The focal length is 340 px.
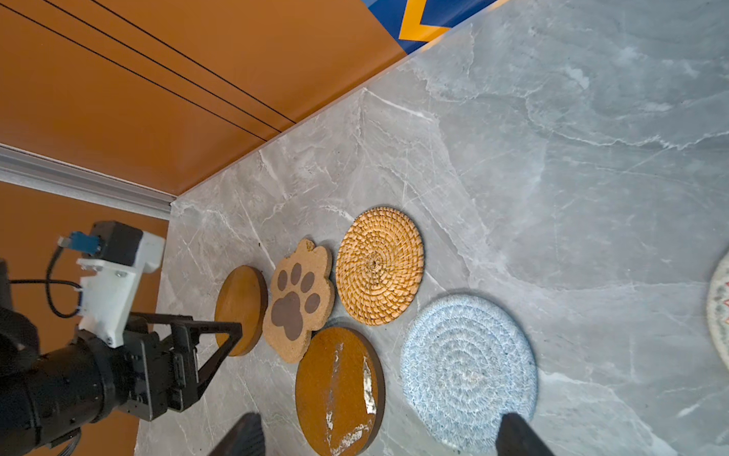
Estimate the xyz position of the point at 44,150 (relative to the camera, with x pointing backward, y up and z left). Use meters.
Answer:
(-0.599, 0.118, 0.521)

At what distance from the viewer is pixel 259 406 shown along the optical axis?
0.41 m

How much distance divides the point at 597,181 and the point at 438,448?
216mm

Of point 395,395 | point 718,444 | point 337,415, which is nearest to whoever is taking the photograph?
point 718,444

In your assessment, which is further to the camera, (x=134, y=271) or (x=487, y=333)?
(x=134, y=271)

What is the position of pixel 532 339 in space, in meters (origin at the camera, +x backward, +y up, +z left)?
(-0.230, -0.072, -0.117)

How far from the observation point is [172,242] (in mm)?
677

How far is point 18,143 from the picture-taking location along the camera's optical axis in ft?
1.91

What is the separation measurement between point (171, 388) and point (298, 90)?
1.142 feet

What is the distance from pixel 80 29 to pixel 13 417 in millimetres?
355

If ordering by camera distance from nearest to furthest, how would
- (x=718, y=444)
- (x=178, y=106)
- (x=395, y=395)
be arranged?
(x=718, y=444) → (x=395, y=395) → (x=178, y=106)

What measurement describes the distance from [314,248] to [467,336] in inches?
8.25

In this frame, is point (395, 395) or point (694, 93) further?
point (395, 395)

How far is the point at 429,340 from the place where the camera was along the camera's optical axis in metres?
0.28

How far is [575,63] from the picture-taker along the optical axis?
25.3cm

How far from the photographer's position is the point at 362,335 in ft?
1.08

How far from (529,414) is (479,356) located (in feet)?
0.15

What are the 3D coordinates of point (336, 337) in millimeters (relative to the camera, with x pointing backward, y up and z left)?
(-338, -100, 27)

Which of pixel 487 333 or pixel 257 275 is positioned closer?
pixel 487 333

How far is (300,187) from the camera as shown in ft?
1.47

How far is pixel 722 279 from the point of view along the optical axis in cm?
17.0

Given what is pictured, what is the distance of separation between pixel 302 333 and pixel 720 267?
329mm

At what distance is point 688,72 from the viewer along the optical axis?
20.5 cm
